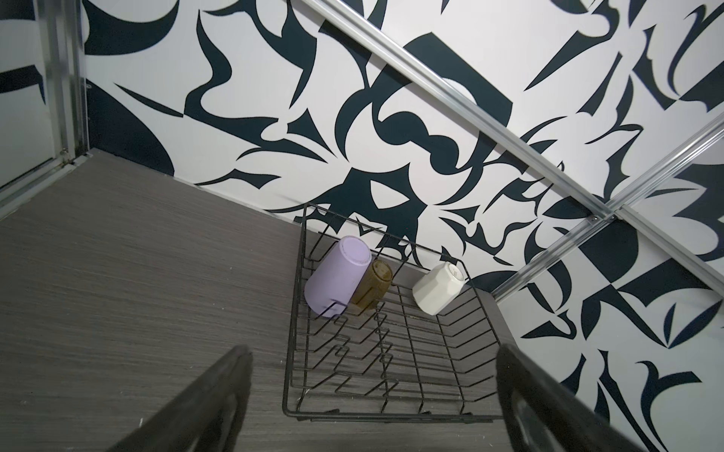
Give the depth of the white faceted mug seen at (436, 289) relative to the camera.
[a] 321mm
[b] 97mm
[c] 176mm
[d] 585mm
[d] 585mm
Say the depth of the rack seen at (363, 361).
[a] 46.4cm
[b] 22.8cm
[a] 46.4cm
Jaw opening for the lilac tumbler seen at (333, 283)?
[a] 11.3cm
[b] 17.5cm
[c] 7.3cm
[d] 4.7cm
[c] 7.3cm
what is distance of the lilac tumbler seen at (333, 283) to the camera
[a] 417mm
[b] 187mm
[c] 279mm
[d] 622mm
[a] 417mm
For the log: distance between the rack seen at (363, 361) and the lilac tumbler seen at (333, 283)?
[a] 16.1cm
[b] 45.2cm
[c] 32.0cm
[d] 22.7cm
[a] 16.1cm
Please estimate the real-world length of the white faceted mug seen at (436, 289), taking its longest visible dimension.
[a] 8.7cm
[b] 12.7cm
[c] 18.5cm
[b] 12.7cm
